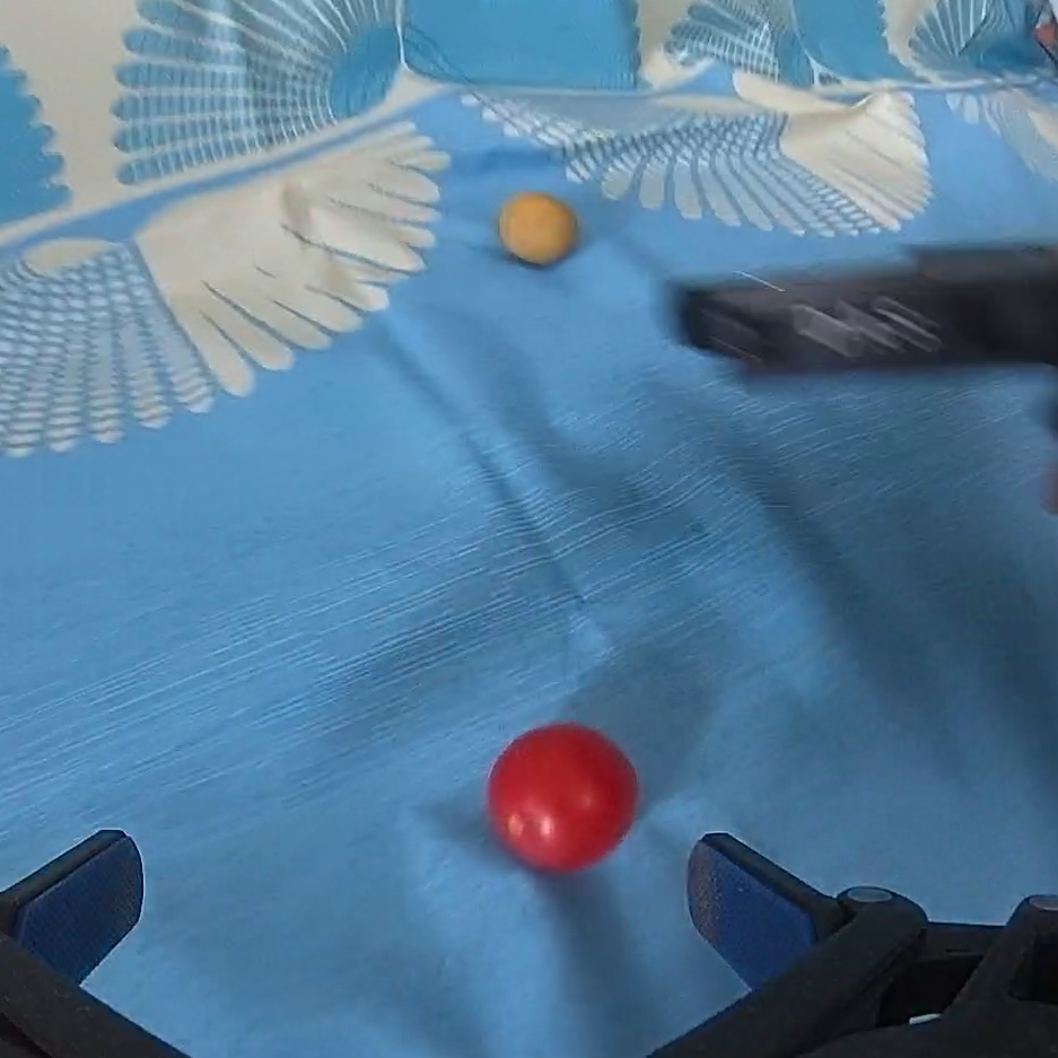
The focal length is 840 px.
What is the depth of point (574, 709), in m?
0.184
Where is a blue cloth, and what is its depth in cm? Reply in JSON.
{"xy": [217, 618], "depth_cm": 20.0}
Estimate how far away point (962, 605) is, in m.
0.195
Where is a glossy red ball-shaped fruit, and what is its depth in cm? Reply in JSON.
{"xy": [562, 795], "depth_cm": 15.8}
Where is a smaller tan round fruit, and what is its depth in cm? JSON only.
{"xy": [538, 229], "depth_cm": 26.5}
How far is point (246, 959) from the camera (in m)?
0.157
